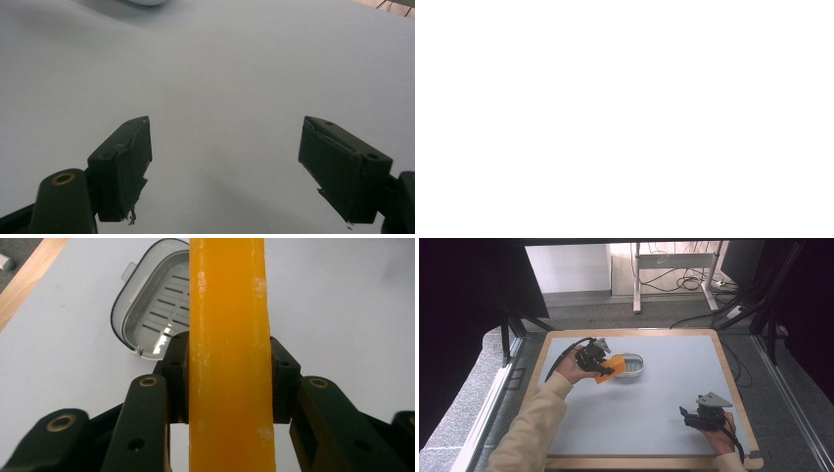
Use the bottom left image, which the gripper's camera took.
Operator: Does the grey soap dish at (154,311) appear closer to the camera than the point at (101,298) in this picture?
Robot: yes
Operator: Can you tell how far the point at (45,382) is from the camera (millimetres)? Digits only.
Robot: 246
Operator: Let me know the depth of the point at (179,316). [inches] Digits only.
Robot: 8.4
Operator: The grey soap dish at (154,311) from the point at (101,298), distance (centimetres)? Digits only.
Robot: 9.2
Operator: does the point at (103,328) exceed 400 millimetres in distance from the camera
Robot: no
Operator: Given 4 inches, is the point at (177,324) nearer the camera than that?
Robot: no
